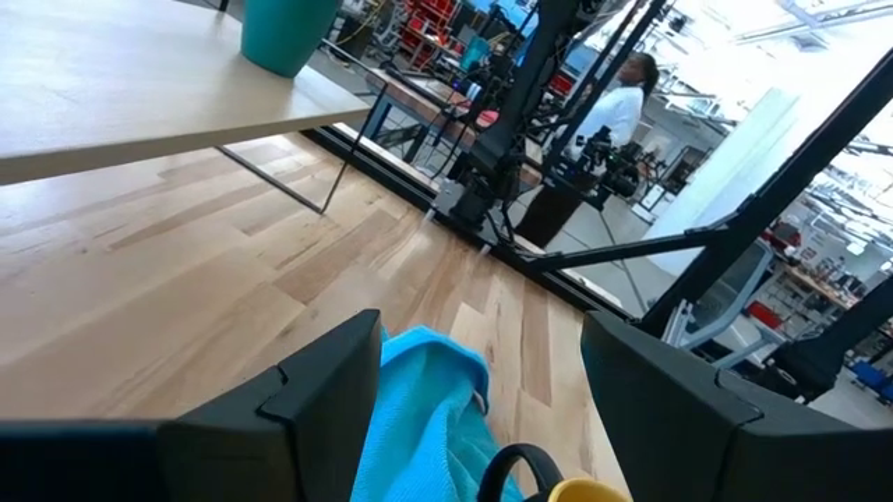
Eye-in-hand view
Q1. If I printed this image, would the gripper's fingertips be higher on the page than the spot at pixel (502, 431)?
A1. yes

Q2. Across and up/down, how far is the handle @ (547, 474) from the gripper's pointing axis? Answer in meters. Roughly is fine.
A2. right: 0.05 m, then down: 0.15 m

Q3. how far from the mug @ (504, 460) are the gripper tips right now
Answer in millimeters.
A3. about 209 mm

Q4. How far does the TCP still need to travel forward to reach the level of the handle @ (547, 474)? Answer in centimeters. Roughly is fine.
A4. about 10 cm

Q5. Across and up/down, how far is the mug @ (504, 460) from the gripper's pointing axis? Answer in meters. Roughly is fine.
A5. right: 0.02 m, then down: 0.16 m

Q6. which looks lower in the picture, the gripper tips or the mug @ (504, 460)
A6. the mug @ (504, 460)

